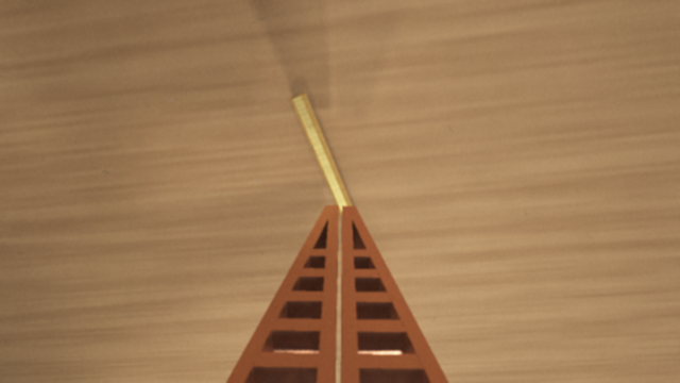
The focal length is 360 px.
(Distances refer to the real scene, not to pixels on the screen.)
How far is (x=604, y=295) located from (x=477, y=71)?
0.116 meters

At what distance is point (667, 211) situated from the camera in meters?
0.139

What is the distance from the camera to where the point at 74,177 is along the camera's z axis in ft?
0.472

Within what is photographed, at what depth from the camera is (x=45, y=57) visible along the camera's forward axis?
4.90 inches

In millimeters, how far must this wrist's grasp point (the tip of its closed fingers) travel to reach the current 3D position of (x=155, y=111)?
79

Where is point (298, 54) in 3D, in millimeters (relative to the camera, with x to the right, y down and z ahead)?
(-14, -46, 120)

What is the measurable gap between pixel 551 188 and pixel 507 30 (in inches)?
2.42

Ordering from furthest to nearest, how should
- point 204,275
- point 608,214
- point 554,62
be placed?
point 204,275
point 608,214
point 554,62

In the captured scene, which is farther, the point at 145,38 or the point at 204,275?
the point at 204,275

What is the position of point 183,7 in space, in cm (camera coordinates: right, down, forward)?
(-5.0, -5.9, 11.6)

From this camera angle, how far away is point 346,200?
0.139 m

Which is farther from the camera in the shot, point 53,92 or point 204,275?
point 204,275

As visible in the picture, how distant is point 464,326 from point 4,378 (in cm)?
24.9

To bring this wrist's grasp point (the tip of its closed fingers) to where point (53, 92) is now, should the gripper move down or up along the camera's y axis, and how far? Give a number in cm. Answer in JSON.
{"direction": "up", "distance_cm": 4.5}

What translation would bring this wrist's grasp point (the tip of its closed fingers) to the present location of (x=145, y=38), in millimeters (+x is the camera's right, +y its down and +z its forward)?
(-65, -60, 5)

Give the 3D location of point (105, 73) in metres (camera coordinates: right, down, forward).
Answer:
(-0.082, -0.041, 0.126)

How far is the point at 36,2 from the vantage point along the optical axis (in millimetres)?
117

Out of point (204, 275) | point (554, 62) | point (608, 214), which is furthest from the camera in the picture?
point (204, 275)

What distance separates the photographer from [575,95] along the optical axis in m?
0.122

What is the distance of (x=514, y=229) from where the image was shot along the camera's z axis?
0.478 feet

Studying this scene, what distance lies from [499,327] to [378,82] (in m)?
0.126

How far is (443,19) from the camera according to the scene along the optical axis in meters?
0.114

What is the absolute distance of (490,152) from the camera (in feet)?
0.434

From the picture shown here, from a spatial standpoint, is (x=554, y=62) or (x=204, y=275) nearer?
(x=554, y=62)

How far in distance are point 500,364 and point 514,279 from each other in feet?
0.174

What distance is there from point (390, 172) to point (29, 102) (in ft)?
0.443

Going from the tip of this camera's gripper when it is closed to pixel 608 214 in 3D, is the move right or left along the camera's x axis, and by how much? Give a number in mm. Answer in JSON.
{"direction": "right", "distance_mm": 105}
